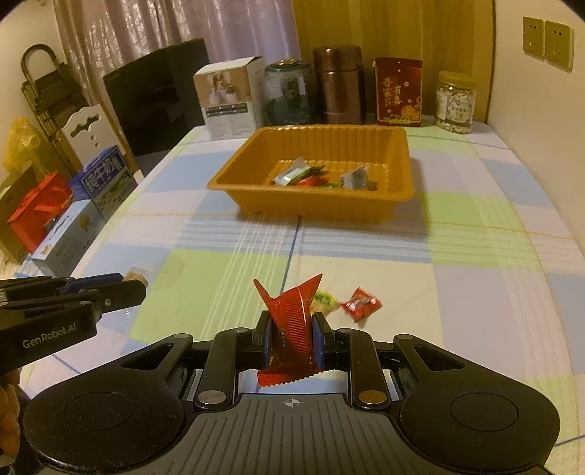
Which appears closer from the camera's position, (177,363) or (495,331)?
(177,363)

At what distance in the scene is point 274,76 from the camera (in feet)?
1.678

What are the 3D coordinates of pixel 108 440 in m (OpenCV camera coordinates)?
(-0.037, 0.037, 0.035)

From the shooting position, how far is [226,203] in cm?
43.4

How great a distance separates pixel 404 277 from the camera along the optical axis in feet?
0.955

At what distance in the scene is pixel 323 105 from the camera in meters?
0.570

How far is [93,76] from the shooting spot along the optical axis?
1302 millimetres

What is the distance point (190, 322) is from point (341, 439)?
28.0cm

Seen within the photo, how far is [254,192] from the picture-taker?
0.355 meters

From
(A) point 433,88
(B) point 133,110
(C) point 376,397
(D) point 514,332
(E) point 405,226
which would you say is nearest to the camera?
(C) point 376,397

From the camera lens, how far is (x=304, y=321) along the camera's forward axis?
0.132 metres

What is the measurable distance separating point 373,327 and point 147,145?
3.371 feet

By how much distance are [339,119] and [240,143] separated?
9.34 inches

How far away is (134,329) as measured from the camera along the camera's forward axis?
28.9 centimetres

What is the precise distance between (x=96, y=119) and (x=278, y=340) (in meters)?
1.634

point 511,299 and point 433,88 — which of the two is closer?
point 511,299

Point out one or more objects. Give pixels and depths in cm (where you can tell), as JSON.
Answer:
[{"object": "yellow lid", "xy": [457, 78], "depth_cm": 43.1}, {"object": "brown metal flask", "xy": [340, 84], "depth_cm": 50.9}, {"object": "checked tablecloth", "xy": [475, 292], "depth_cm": 25.9}, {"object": "red ridged snack packet", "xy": [293, 324], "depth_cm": 13.3}, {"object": "dark glass jar", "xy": [288, 92]}, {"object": "small red wrapped candy", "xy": [360, 304], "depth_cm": 26.3}]

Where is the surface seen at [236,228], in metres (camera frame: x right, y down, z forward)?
(-0.083, -0.036, 0.390)
